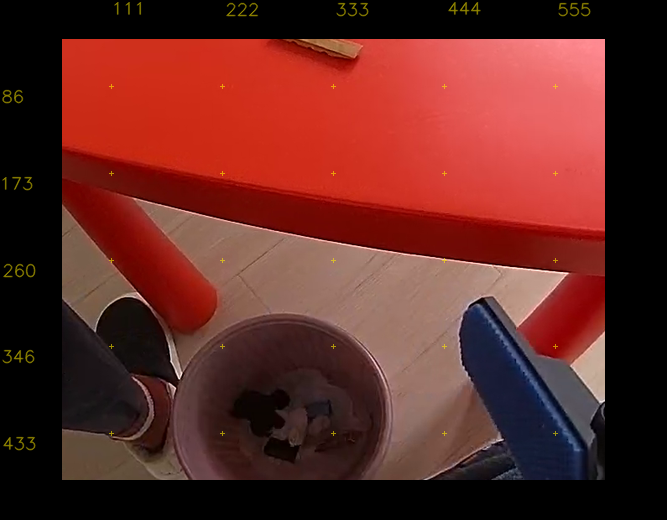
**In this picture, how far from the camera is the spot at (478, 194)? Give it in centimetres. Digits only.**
24.6

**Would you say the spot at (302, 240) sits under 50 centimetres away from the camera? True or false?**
False.

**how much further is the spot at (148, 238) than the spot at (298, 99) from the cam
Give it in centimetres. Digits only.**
25.8

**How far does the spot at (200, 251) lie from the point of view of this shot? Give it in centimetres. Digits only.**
78.0

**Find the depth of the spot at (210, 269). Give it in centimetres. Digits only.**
76.6

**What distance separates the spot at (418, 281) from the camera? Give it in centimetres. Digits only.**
73.1

